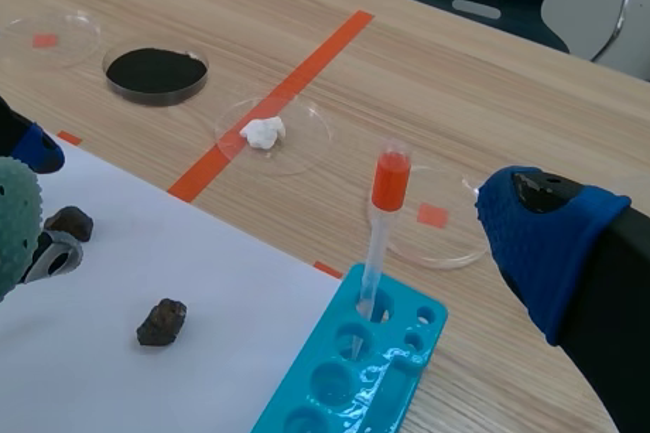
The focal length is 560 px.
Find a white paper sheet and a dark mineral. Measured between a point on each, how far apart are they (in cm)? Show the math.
White paper sheet: pixel (44, 413), depth ≈ 27.8 cm
Dark mineral: pixel (160, 328), depth ≈ 30.1 cm
Offset across the image ≈ 6.5 cm
Depth offset = 30.1 - 27.8 = 2.3 cm
Distance = √(offset across the image² + depth offset²) = √(6.5² + 2.3²) = 6.9 cm
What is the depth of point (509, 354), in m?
0.332
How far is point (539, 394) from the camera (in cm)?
31.7
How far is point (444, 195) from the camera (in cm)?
41.9
